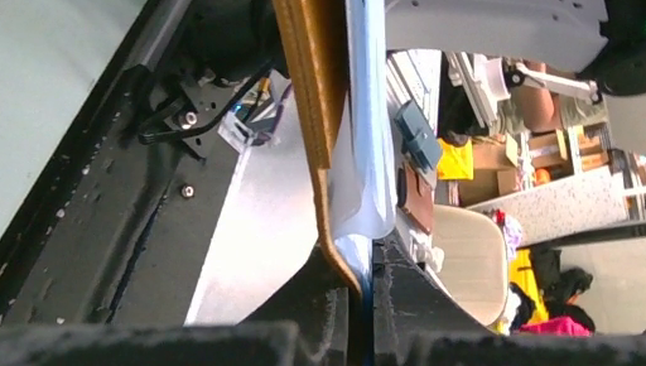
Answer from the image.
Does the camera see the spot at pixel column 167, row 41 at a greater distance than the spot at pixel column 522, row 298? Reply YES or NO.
NO

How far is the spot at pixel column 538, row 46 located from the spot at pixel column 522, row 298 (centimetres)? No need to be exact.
around 399 cm

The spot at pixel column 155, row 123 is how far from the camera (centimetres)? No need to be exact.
around 40 cm

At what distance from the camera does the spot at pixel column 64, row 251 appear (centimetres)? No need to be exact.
around 33 cm

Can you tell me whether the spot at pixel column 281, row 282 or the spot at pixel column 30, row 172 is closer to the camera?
the spot at pixel column 30, row 172

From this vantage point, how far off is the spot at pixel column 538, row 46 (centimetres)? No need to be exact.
around 40 cm

